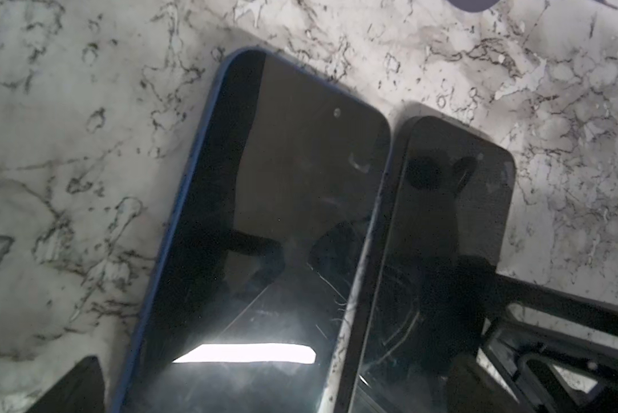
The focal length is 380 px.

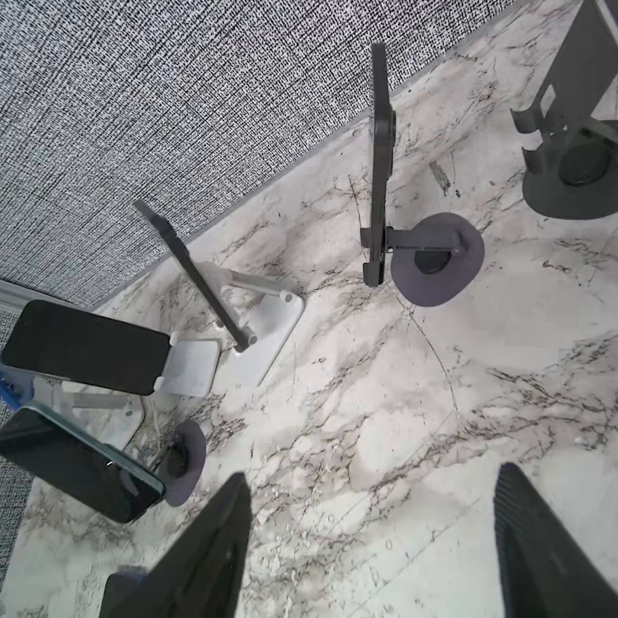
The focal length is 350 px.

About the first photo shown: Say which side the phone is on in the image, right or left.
left
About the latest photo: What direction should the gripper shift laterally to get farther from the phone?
right
